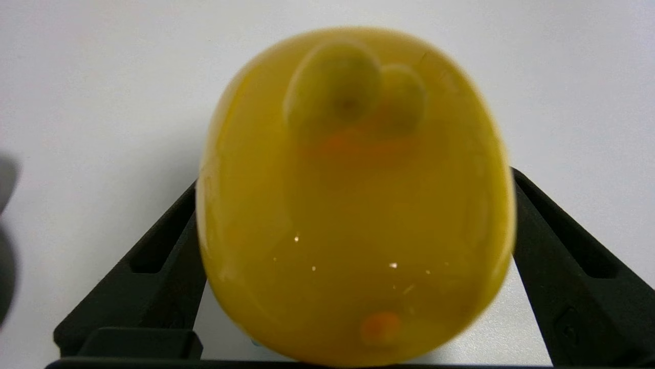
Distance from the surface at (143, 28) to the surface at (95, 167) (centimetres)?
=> About 8.8 cm, straight-line.
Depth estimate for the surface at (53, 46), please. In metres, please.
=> About 0.180 m.
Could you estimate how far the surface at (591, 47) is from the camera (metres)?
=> It's about 0.203 m away.
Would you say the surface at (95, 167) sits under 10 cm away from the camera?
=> No
